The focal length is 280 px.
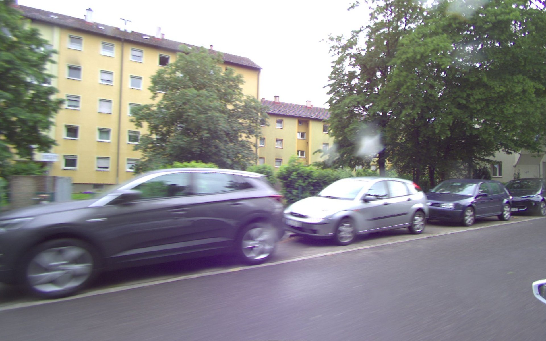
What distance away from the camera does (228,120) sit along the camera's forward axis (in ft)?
66.6

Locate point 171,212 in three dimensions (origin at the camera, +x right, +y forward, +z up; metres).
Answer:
(-1.49, 4.01, -0.55)

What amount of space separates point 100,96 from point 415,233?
1196 inches

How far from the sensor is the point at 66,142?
26269 millimetres

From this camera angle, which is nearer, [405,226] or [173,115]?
[405,226]

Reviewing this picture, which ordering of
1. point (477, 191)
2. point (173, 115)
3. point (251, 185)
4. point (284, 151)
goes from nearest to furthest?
1. point (251, 185)
2. point (477, 191)
3. point (173, 115)
4. point (284, 151)

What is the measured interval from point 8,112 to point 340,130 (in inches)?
738

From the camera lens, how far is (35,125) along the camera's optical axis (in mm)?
14274

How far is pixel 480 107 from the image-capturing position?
49.3ft

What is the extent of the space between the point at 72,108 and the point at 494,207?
106 ft

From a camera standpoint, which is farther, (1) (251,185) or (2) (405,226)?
(2) (405,226)

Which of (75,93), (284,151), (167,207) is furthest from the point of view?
(284,151)

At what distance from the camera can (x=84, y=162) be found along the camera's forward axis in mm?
26850

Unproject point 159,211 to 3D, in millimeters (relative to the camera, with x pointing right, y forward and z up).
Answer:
(-1628, 3954, -528)

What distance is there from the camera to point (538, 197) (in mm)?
11684

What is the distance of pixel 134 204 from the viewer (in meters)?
3.80

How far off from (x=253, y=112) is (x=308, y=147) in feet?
71.9

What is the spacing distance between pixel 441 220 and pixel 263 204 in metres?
7.51

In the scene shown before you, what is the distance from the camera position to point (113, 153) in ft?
91.7

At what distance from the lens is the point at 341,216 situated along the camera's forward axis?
6.15 metres

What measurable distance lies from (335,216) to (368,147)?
40.9 ft

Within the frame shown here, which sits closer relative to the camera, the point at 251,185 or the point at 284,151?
the point at 251,185

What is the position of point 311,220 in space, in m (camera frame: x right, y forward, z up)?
(0.78, 5.98, -0.98)
